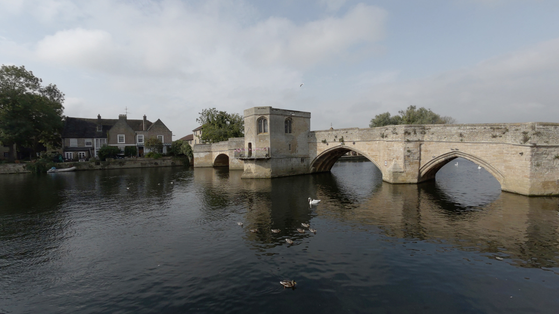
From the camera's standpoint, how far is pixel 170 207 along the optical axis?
20.2 m

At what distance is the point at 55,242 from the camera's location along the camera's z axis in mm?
13281

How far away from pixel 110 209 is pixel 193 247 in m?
11.5

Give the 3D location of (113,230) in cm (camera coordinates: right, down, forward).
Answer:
(-955, 425, 1488)

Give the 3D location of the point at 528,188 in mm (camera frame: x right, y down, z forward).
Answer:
(18198, 2338, 18953)

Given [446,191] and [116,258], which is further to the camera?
[446,191]

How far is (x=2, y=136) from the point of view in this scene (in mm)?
42625

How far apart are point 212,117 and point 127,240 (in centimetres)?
4194

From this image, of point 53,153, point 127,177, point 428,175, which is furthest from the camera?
point 53,153

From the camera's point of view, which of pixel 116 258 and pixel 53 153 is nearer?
pixel 116 258

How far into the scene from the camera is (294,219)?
16281mm

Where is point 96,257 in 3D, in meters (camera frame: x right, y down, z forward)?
(-8.14, 4.49, 11.49)

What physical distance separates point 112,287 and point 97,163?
4901 centimetres

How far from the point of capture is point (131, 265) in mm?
10719

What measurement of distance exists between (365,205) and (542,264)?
33.2 ft

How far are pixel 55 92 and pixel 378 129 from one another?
66.1 metres

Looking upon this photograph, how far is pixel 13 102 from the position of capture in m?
43.1

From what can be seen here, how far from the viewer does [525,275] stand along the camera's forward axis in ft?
30.4

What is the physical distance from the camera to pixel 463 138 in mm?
22000

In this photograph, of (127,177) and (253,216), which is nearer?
(253,216)

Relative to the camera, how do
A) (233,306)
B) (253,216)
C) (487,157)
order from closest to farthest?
(233,306), (253,216), (487,157)

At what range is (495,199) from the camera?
19.3 meters

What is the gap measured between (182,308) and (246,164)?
83.9ft
